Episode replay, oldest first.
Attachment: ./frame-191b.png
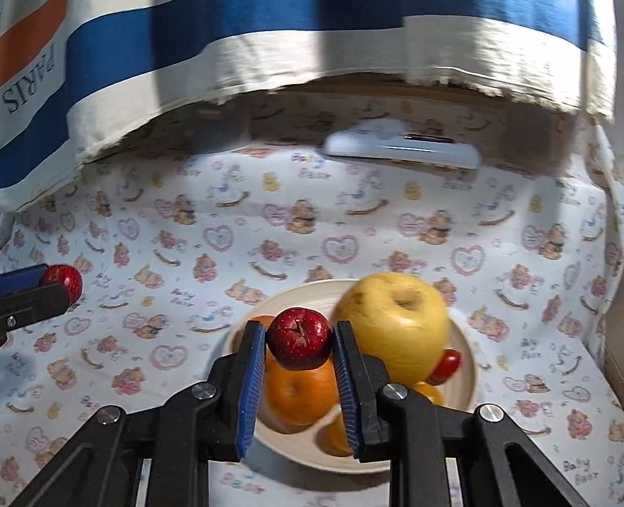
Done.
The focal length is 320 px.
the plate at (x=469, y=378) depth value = 20.9cm.
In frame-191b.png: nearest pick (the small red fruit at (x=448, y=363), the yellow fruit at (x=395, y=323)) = The yellow fruit.
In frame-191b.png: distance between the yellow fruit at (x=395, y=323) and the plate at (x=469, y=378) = 8.6cm.
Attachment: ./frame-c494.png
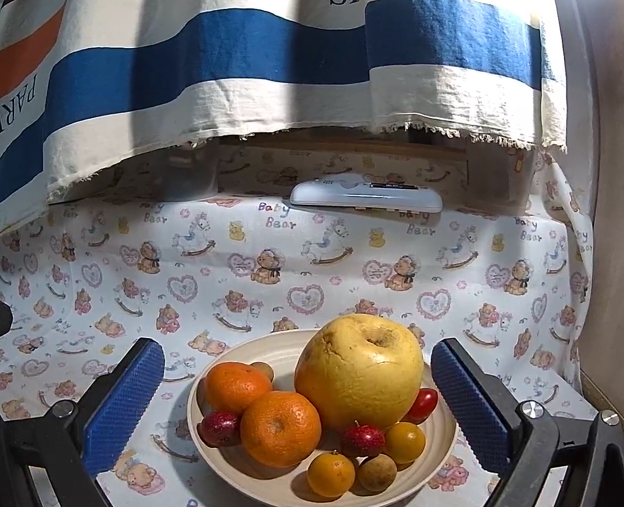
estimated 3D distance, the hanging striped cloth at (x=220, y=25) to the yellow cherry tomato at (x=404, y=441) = 32.7cm.
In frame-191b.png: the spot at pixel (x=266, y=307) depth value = 28.5cm.
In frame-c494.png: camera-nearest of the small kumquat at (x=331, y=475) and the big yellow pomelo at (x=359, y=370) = The small kumquat.
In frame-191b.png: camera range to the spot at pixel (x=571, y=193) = 24.1cm.
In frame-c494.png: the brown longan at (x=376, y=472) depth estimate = 15.2cm.
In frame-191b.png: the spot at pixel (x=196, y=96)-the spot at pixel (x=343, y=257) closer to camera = The spot at pixel (x=196, y=96).
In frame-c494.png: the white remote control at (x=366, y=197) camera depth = 27.8cm.
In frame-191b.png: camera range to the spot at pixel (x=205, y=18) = 19.0cm.
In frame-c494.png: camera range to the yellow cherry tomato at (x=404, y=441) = 17.2cm.
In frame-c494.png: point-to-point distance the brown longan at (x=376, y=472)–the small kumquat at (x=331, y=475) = 2.7cm.
